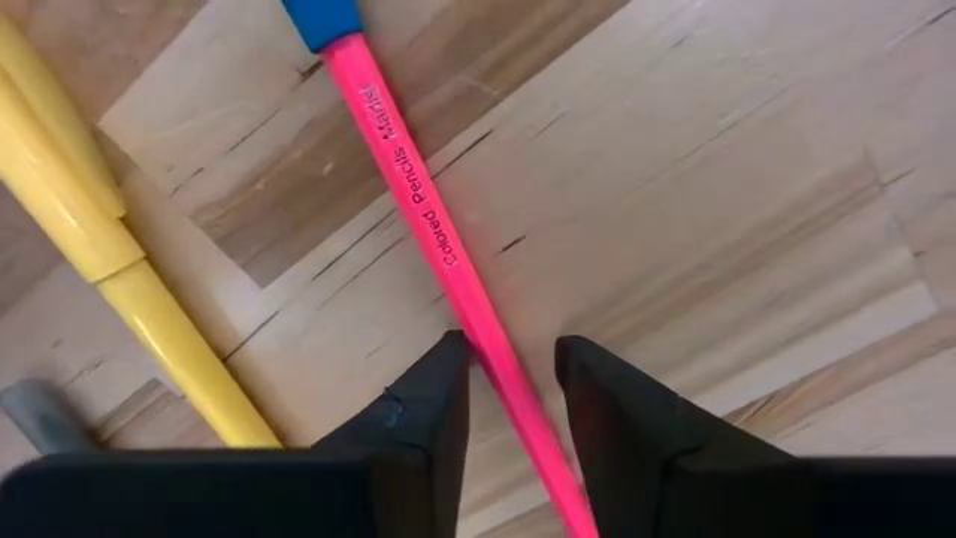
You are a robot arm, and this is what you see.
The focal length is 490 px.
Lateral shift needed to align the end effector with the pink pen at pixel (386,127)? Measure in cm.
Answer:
Left: 2.7 centimeters.
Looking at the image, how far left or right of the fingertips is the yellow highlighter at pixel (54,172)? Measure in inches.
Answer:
Left: 3.5 inches.
